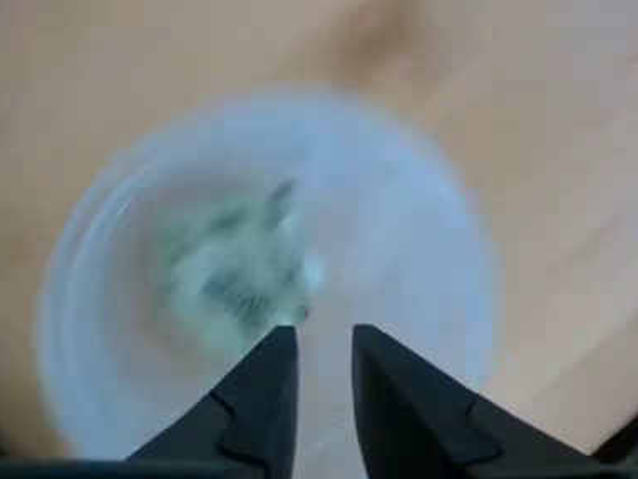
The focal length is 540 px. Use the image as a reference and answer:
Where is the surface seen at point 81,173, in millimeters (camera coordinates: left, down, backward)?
(85, -24, -186)

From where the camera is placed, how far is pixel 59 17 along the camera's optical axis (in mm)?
178

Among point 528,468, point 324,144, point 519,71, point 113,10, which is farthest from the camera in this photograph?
point 519,71

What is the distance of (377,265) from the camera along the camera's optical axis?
228mm

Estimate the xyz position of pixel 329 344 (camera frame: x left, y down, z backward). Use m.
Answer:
(-0.004, 0.043, -0.222)

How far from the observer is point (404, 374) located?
8.2 cm

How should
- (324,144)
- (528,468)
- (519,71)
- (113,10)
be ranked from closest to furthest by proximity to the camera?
(528,468), (113,10), (324,144), (519,71)

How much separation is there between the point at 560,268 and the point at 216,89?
0.571ft

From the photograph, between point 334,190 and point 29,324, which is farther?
point 334,190

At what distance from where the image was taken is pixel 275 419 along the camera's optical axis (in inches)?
2.62

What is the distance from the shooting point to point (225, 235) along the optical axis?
0.665 feet

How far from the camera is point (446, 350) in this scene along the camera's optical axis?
0.805ft

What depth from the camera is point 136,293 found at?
0.196 meters

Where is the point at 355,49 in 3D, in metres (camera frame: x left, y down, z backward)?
(-0.014, -0.074, -0.215)

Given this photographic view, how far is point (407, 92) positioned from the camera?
22.4 centimetres

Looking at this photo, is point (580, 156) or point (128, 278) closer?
point (128, 278)

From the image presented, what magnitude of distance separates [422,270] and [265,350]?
156mm

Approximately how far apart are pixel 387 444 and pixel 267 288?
0.436 feet

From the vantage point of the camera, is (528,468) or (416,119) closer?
(528,468)

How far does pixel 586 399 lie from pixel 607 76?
15.2cm

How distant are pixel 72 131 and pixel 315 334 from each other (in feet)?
0.394

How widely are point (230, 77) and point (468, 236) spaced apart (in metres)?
0.121

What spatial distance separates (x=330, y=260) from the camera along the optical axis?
0.720 feet
